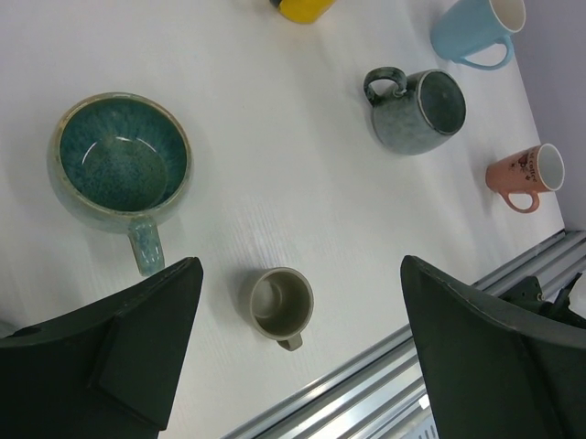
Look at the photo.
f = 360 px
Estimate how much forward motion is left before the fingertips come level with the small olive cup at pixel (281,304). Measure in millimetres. 91
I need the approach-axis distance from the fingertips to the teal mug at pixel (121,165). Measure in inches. 6.3
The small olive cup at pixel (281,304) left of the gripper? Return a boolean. True
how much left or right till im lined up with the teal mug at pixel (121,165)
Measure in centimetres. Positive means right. -16.1
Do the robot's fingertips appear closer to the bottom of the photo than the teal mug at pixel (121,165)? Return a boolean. True
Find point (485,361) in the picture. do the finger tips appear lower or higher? Higher
